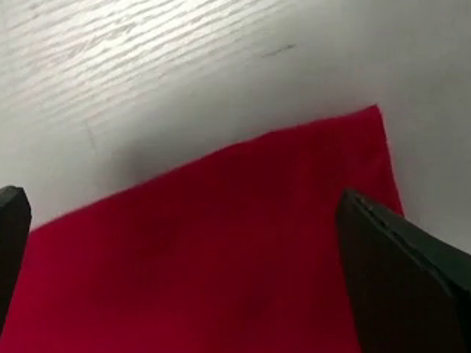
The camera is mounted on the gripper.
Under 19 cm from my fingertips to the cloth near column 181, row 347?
yes
